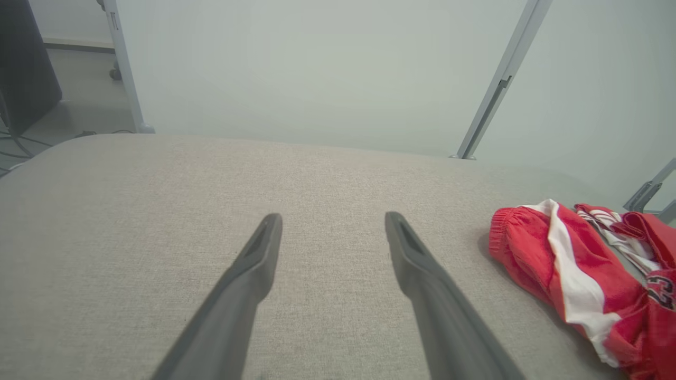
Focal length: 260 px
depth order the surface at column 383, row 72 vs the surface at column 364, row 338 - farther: The surface at column 383, row 72
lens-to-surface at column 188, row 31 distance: 59 cm
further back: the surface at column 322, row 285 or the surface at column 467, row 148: The surface at column 467, row 148
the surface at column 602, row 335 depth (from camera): 21 cm
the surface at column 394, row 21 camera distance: 62 cm
